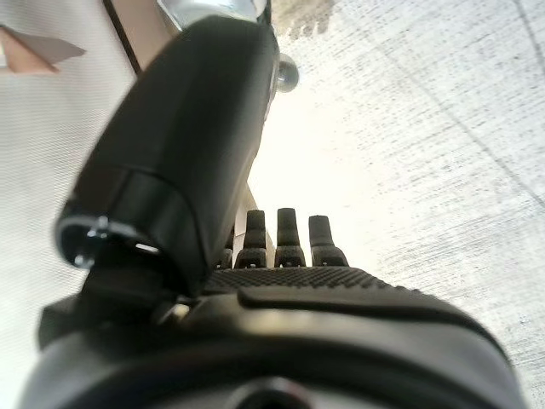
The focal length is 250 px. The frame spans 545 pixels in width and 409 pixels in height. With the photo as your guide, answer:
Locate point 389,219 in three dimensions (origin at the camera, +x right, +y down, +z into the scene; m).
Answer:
(0.301, 0.037, 0.563)

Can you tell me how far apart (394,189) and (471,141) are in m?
0.16

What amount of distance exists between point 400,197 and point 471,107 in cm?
20.5

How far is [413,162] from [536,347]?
0.50 meters

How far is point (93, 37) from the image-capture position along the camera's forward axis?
37.2cm

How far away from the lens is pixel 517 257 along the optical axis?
1.695 ft

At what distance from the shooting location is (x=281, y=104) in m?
0.56

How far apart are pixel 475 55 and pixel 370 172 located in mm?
270

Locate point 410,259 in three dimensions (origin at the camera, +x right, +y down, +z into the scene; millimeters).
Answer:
(351, 125, 568)

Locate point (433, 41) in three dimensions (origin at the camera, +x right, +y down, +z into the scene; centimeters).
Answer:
(33.6, -29.8, 47.2)

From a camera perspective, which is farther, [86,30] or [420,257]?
[420,257]

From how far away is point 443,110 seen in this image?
1.628ft

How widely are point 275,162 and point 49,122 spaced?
1.338 ft

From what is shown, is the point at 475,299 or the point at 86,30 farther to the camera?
the point at 475,299

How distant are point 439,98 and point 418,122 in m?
0.05

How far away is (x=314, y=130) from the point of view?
55.7 cm

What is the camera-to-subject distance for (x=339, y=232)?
59.5 cm

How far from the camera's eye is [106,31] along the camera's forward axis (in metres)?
0.39

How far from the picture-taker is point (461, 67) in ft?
1.55

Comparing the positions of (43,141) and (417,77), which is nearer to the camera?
(43,141)

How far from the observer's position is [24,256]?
0.29 m
